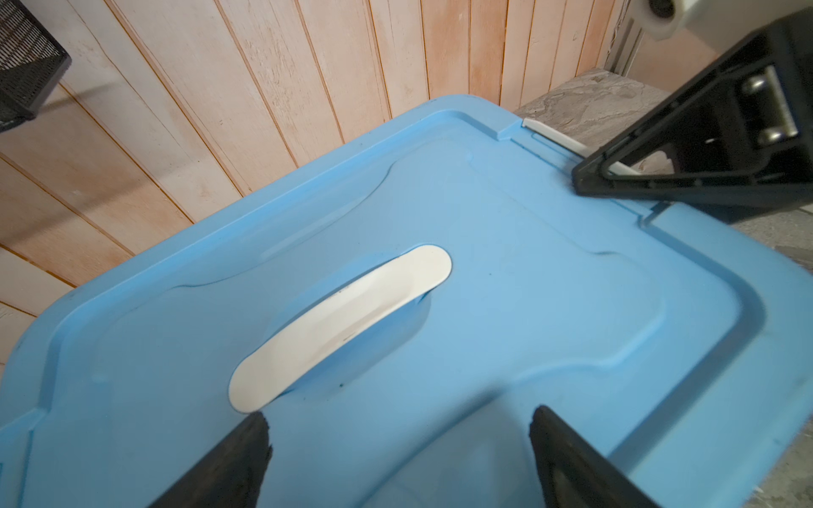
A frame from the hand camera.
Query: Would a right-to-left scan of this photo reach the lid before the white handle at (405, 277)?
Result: yes
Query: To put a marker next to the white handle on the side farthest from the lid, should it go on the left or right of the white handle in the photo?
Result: left
